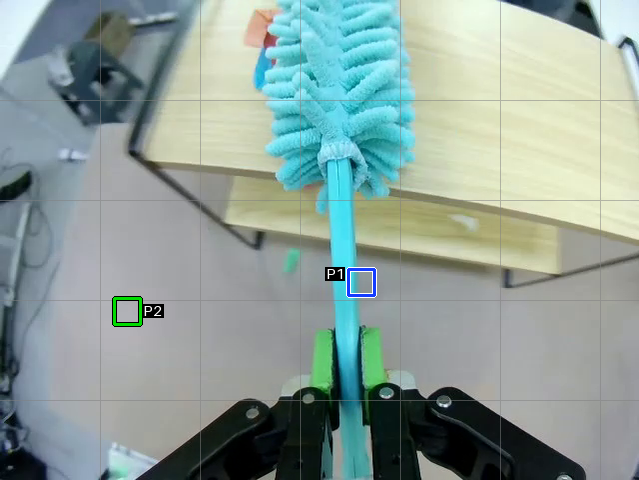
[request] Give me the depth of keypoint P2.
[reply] 55.2 centimeters.
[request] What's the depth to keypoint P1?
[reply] 54.0 centimeters.
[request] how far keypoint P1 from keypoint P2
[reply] 39.7 centimeters.
